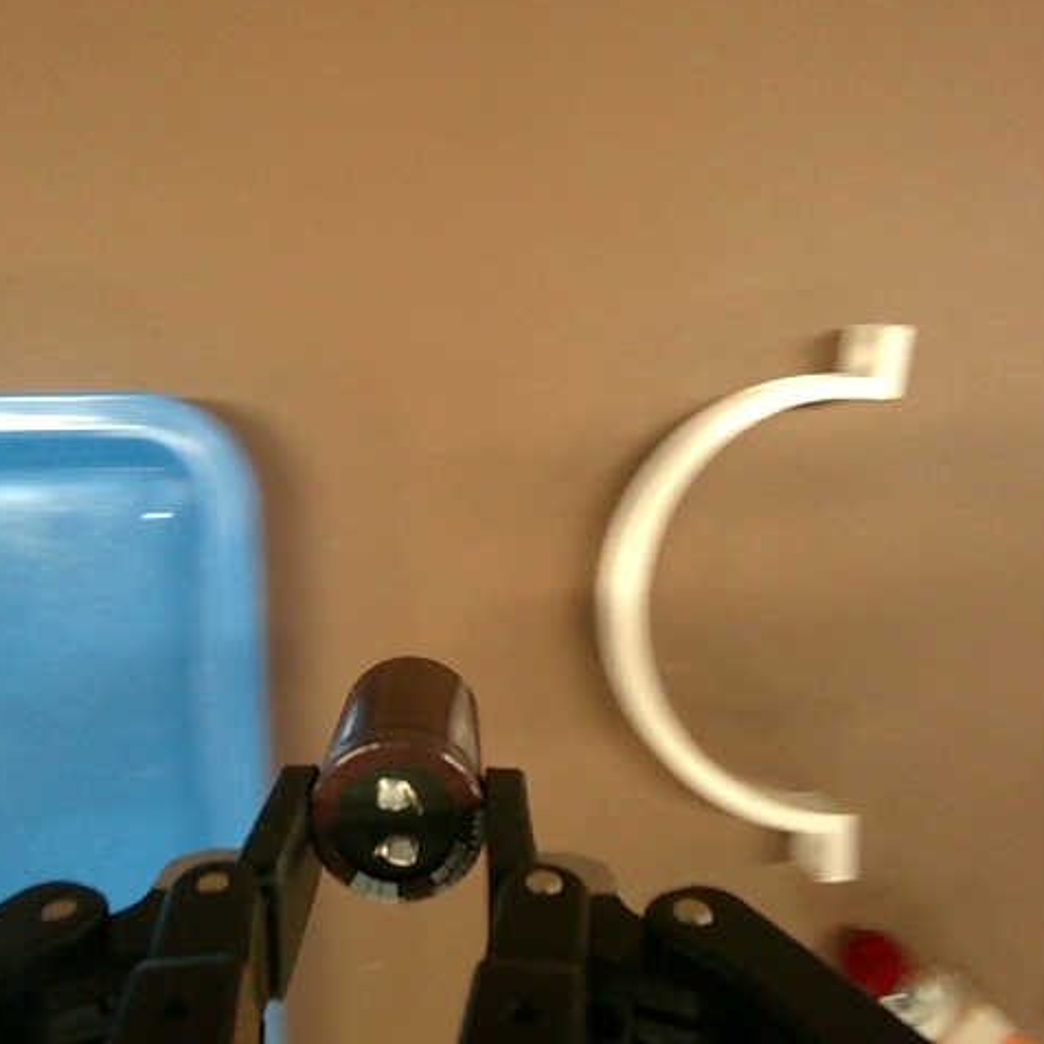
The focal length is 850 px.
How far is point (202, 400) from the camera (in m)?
0.287
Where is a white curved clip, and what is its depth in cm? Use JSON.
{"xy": [876, 352], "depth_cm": 29.4}
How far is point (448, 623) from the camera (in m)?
0.297
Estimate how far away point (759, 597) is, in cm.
30.5
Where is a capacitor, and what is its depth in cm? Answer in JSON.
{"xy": [398, 792], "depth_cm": 14.1}
